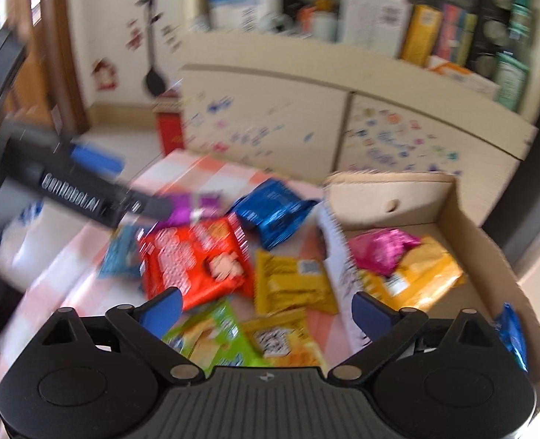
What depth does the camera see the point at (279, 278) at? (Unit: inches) About 10.0 inches
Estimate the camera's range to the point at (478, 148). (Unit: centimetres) About 28.5 centimetres
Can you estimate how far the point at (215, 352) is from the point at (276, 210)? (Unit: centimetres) About 15.8 centimetres
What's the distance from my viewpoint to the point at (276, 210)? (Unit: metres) About 0.293 metres
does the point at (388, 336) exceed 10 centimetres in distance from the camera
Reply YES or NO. NO
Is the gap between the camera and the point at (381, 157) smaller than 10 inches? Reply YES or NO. NO
